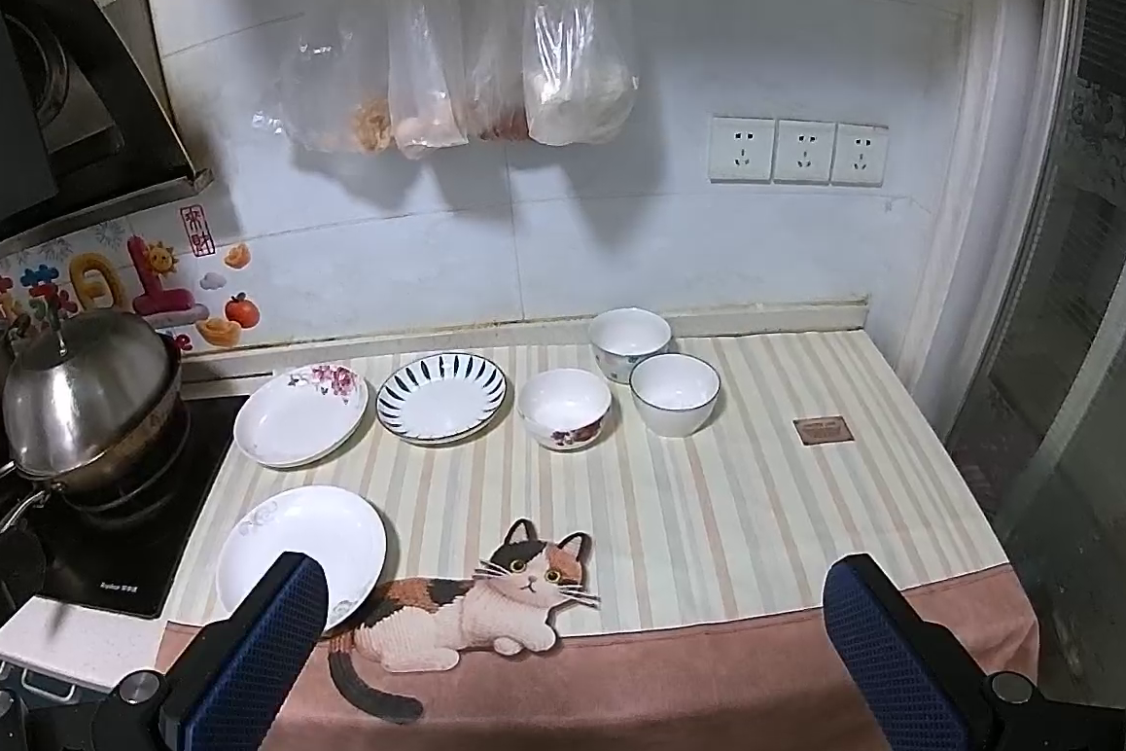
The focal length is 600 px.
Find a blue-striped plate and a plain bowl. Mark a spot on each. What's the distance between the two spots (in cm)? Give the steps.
Blue-striped plate: at (440, 395), depth ≈ 82.7 cm
Plain bowl: at (674, 392), depth ≈ 76.6 cm
Difference across the image ≈ 31.7 cm
Depth difference = 82.7 - 76.6 = 6.1 cm
Distance = √(difference across the image² + depth difference²) = √(31.7² + 6.1²) = 32.3 cm
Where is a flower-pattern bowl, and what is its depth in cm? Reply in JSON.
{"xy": [565, 407], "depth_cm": 77.2}
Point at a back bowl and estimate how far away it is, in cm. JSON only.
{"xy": [630, 341], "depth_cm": 83.5}
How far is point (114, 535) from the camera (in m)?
0.609
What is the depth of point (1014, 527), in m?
0.667
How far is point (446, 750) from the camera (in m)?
0.489
